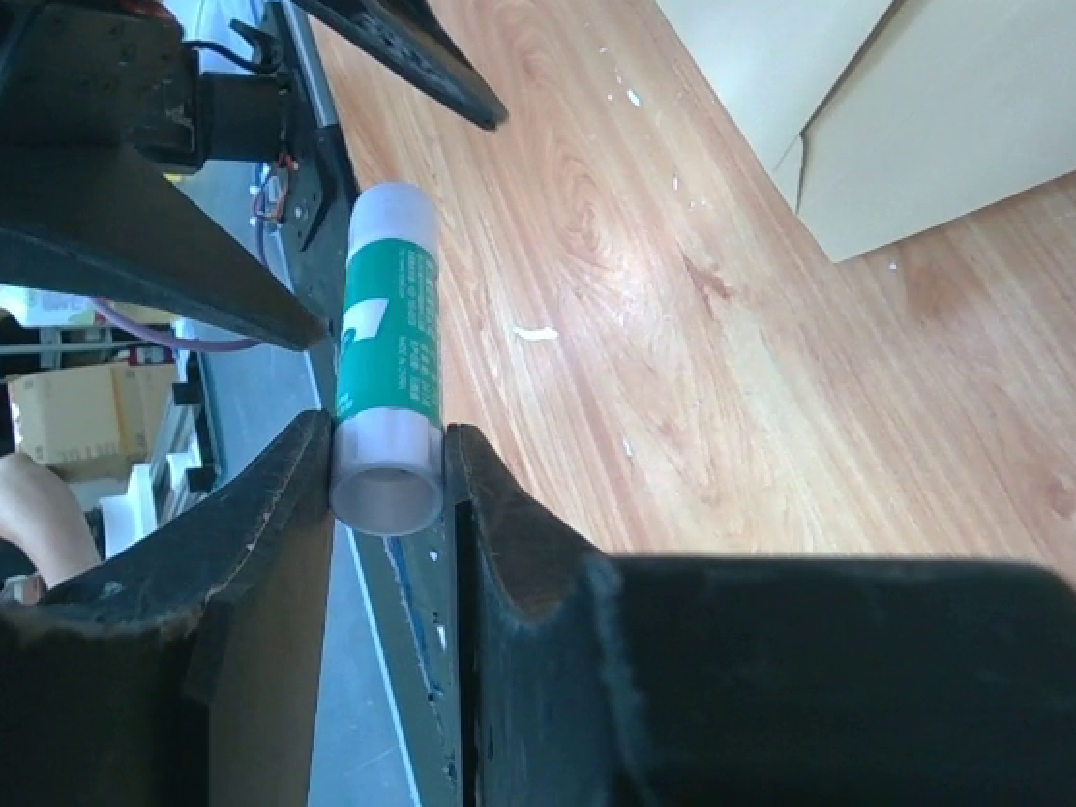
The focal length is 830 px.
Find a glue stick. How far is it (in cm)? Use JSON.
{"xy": [388, 399], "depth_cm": 13.7}
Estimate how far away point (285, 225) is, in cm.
63.5
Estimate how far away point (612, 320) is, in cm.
30.9
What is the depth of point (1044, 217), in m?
0.178
